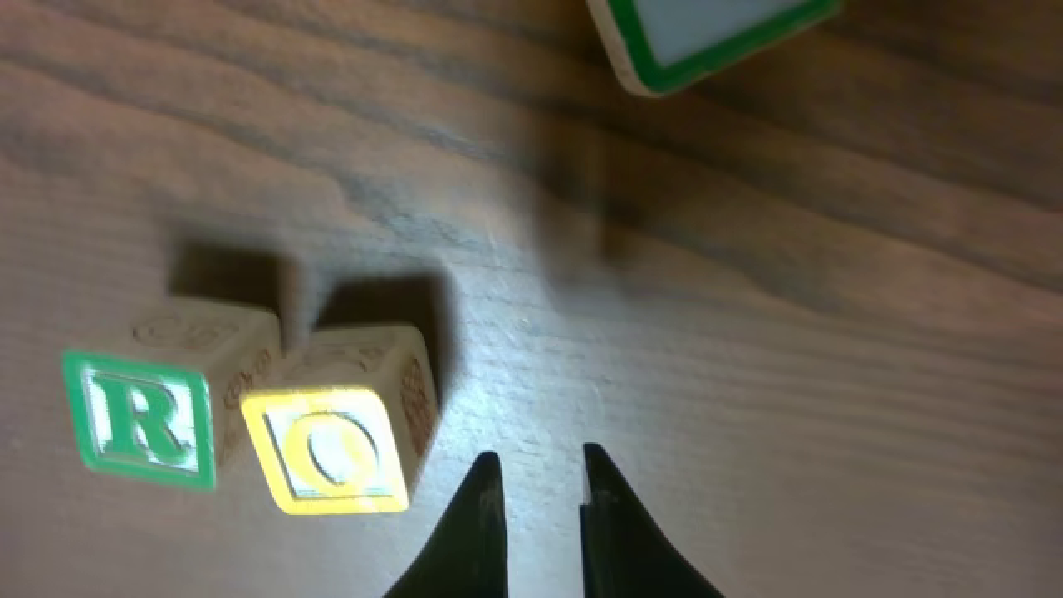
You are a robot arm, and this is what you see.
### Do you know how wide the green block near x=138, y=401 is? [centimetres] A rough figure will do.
Approximately 3 cm

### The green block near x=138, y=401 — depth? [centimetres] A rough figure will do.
Approximately 11 cm

